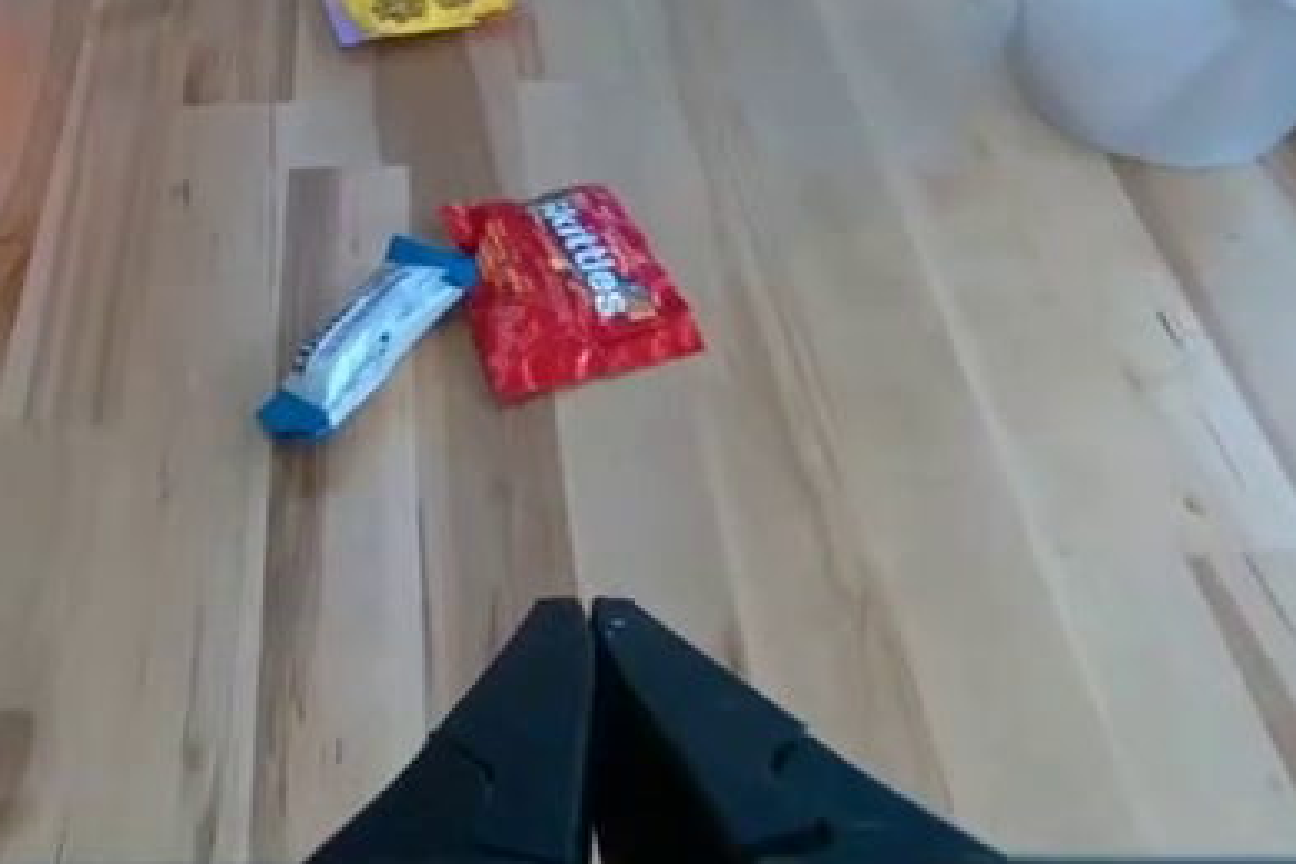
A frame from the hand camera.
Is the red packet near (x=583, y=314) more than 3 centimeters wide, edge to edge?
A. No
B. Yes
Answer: B.
